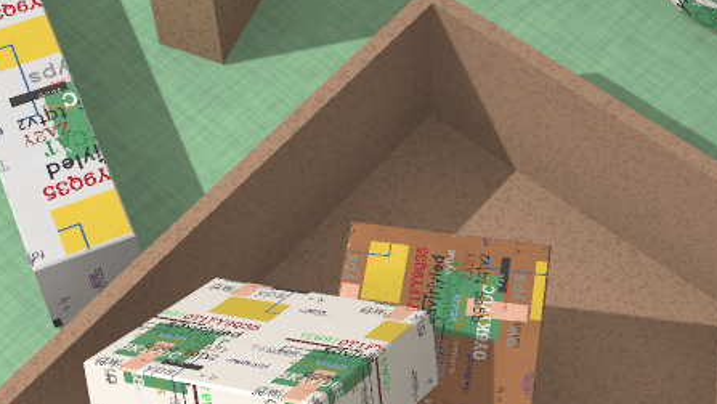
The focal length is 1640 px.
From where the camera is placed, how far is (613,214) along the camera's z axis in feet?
2.107

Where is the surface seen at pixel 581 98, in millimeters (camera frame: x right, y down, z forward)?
(82, -38, 603)

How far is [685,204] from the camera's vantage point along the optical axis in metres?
0.603

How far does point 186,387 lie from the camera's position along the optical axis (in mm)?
500

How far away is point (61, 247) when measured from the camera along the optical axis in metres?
0.608

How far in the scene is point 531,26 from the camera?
0.716 meters

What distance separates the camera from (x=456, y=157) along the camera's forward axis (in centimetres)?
67.5

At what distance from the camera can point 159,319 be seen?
1.786ft

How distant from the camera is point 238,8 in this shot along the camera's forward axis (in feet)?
2.308

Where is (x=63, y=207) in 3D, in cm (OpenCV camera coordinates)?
(-11.1, 0.2, 61.8)

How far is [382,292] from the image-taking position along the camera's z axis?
56.0 centimetres
